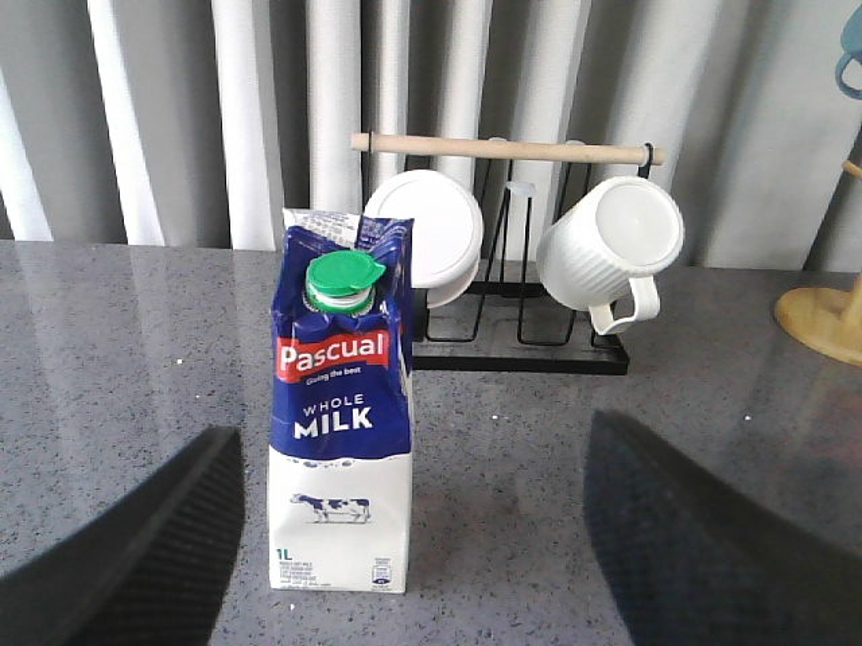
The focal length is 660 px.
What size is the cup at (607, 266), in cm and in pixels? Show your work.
Real size ≈ 11.4 cm
Edges: (566, 305), (675, 205)
Apparent size = √((675 − 566)² + (305 − 205)²) = 148 px
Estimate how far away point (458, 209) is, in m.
0.46
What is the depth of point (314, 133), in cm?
65.0
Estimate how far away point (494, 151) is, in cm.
51.3
